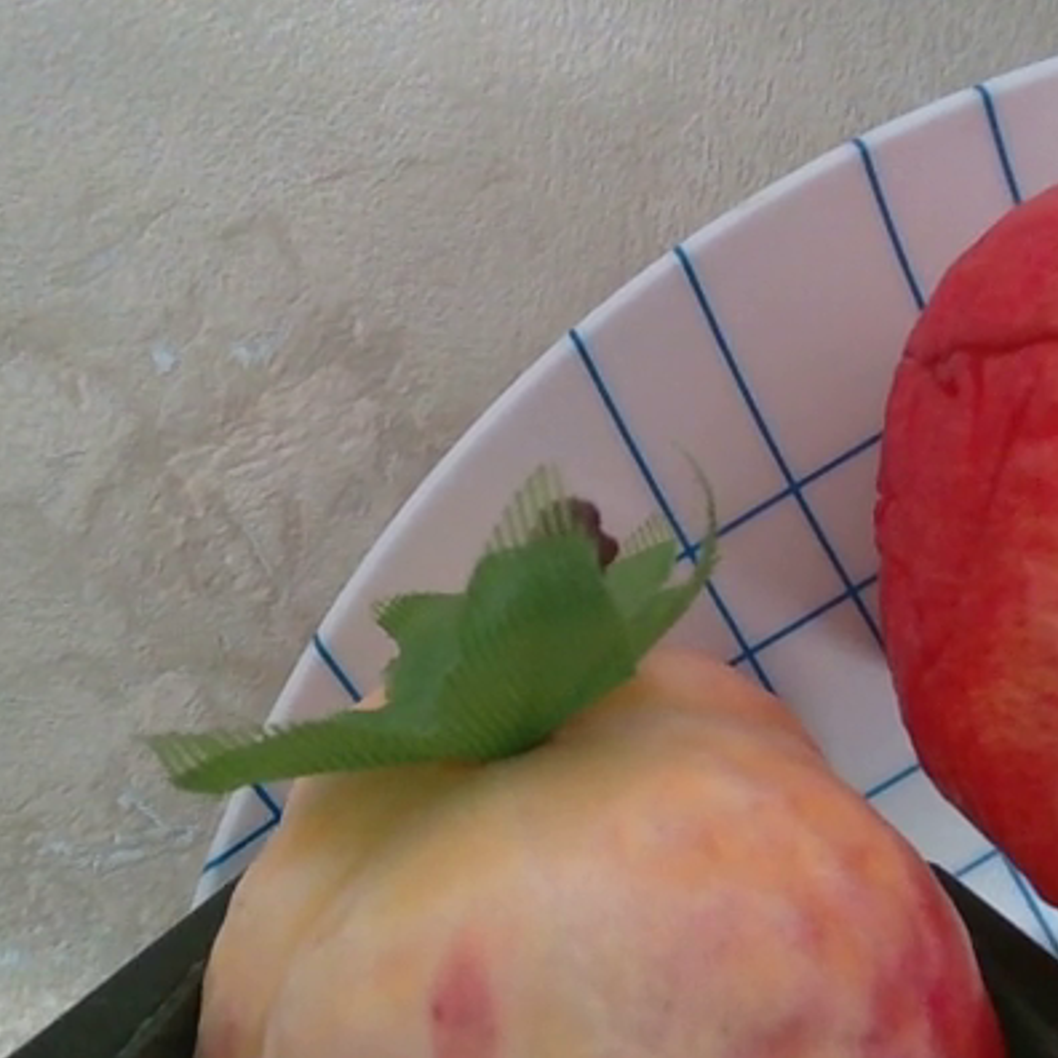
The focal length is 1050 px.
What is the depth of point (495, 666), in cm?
7.6
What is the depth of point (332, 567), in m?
0.11
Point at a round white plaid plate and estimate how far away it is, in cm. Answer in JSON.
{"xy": [776, 364], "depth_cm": 10.2}
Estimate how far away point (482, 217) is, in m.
0.11
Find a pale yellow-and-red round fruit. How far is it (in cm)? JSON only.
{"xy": [589, 968], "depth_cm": 6.0}
